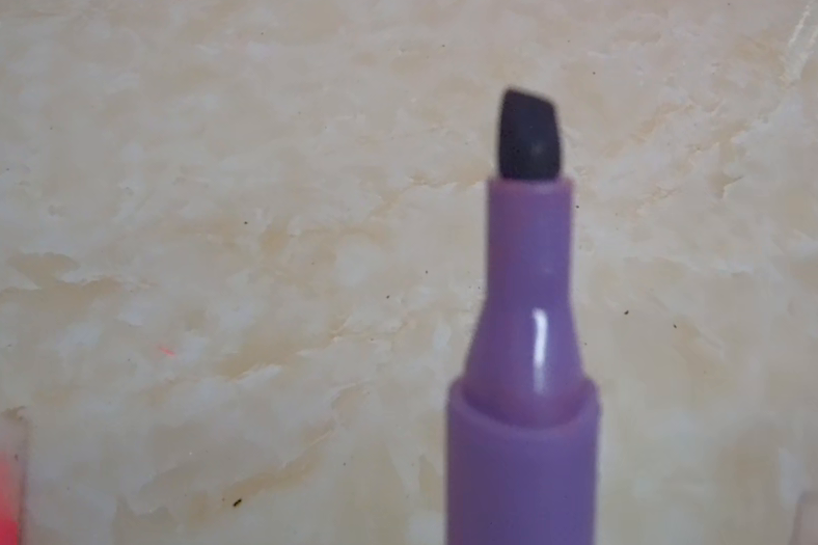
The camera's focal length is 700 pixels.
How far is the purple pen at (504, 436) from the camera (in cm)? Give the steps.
True size ≈ 1.3 cm
Endpoints: (448, 435), (596, 438)
Size in pixels = sqrt((596 - 448)^2 + (438 - 435)^2) = 148 px
Depth = focal length * true size / size in pixels = 700 * 1.3 / 148 = 6.1 cm
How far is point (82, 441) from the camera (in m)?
0.270
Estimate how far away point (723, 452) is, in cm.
30.4
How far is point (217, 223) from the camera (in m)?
0.342
